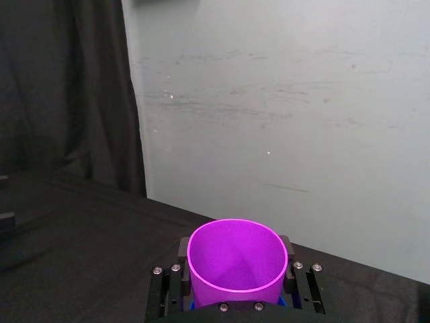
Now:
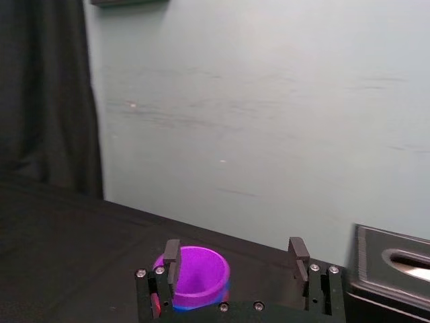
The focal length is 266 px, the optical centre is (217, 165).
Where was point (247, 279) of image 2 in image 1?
hidden
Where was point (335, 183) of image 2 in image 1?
[408, 176]
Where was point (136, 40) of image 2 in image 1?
[172, 26]
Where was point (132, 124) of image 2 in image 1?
[170, 116]
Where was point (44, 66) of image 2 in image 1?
[84, 62]
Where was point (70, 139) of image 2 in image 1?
[111, 135]
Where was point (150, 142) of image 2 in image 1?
[189, 135]
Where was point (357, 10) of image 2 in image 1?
out of view
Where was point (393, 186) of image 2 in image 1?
out of view
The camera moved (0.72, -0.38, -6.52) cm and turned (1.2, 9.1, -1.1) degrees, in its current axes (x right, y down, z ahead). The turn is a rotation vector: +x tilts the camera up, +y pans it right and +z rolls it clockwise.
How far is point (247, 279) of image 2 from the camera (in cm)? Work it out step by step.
In image 1: hidden, so can't triangulate
Depth by eye ~ 36.8 cm
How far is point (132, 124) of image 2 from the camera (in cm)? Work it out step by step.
In image 1: (170, 116)
Lens distortion: small
Without the rotation = (170, 116) rotated by (-1.2, -9.1, 1.1) degrees = (126, 118)
Parallax in x = 126 - 132 = -6 px, too small to triangulate
Depth by eye ~ 86.6 cm
